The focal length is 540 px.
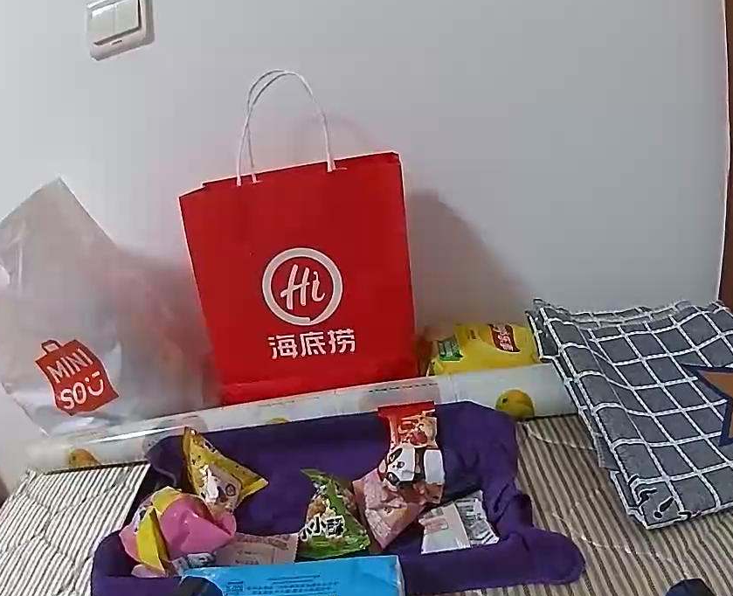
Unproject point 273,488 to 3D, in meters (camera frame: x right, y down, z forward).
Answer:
(-0.091, 0.175, 0.479)

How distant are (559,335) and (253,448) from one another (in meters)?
0.336

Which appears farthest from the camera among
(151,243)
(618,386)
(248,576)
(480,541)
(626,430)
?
(151,243)

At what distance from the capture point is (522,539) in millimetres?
337

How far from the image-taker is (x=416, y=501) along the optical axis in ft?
1.264

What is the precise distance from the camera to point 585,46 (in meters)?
0.587

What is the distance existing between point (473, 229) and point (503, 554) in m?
0.428

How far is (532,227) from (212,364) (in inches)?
17.09

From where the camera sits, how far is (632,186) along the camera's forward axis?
63.9cm

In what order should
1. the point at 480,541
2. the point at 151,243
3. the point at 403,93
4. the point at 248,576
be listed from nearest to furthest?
the point at 248,576 → the point at 480,541 → the point at 403,93 → the point at 151,243

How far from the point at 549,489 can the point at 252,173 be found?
492mm

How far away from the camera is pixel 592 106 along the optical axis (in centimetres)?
61.1

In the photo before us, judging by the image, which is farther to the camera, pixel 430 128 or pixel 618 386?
pixel 430 128

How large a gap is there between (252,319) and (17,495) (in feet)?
1.221

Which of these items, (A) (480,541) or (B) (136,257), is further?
(B) (136,257)

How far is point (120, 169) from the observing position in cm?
64.2

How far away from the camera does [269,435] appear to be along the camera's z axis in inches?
20.78

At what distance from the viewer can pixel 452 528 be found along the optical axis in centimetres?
37.3

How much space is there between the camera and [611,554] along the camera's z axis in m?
0.348

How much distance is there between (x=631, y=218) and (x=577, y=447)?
0.339 meters

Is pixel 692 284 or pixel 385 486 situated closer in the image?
pixel 385 486

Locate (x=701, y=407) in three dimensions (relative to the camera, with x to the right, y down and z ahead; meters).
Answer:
(0.340, 0.098, 0.464)

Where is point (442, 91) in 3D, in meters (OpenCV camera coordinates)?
(0.082, -0.254, 0.615)
